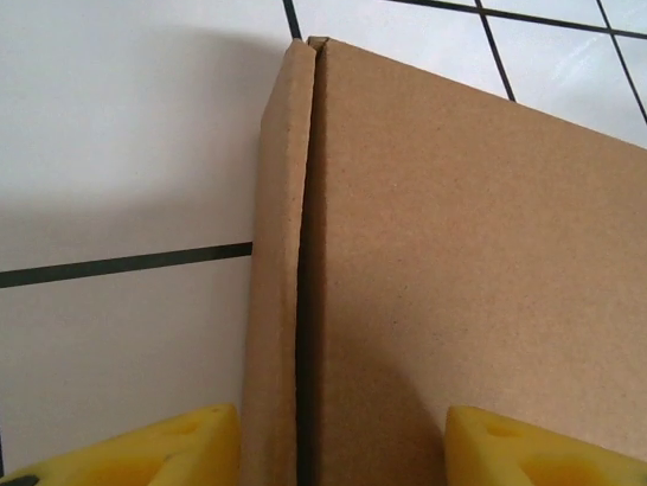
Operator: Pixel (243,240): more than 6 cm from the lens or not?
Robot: yes
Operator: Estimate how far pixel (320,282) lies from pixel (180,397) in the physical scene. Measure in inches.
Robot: 2.1 in
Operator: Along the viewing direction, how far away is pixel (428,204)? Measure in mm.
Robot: 116 mm
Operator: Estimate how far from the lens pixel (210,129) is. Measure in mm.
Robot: 146 mm
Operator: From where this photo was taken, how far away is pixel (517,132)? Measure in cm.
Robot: 14.0 cm
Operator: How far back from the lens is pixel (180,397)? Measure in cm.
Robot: 11.9 cm
